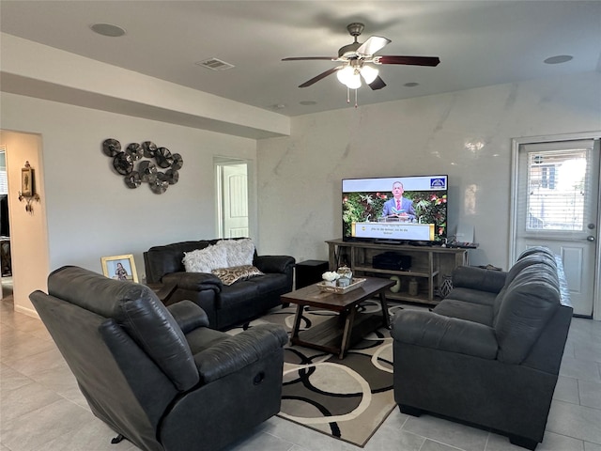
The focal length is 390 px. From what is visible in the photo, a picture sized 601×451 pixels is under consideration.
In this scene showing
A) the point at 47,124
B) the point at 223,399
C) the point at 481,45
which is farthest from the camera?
the point at 47,124

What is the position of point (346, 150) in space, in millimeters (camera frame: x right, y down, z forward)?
(684, -1122, 5809)

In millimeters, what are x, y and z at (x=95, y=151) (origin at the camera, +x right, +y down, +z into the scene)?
(-2362, -849, 4449)

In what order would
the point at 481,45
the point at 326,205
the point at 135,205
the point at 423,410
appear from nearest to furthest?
1. the point at 423,410
2. the point at 481,45
3. the point at 135,205
4. the point at 326,205

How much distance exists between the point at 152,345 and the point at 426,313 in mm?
1638

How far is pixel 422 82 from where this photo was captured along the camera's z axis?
448 cm

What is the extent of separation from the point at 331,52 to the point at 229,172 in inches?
162

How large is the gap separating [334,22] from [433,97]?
259 centimetres

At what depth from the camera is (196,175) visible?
5668mm

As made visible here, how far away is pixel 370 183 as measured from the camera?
5312 millimetres

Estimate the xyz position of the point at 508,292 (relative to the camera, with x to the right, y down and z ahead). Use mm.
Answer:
(1228, 396, 2281)

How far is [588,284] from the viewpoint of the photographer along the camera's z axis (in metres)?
4.38

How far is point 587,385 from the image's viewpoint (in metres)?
2.80

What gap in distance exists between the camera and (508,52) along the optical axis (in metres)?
3.56

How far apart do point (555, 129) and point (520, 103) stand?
0.48 m

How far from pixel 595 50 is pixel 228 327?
440 centimetres

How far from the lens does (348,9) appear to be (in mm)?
2750

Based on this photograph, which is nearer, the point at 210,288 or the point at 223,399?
the point at 223,399

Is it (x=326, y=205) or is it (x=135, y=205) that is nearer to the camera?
(x=135, y=205)

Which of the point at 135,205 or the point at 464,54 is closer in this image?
the point at 464,54

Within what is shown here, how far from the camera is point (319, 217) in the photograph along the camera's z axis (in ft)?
20.2

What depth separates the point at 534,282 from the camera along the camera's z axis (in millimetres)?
2084

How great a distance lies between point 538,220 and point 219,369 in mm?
4265
